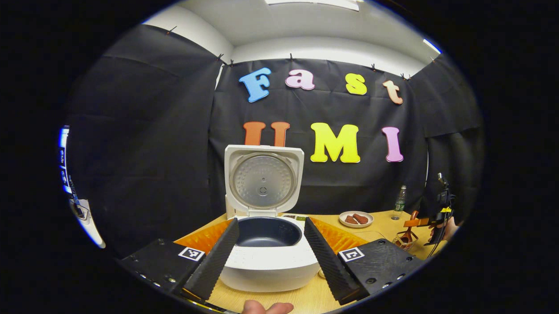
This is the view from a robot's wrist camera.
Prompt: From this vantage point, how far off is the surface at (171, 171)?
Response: about 0.639 meters

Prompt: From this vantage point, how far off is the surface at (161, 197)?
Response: about 0.562 meters

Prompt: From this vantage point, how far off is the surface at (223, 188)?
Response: about 0.914 meters

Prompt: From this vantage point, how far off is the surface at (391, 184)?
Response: about 0.760 meters

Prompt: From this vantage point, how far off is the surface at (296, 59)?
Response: about 0.900 meters

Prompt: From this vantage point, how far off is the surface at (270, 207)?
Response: about 0.414 meters

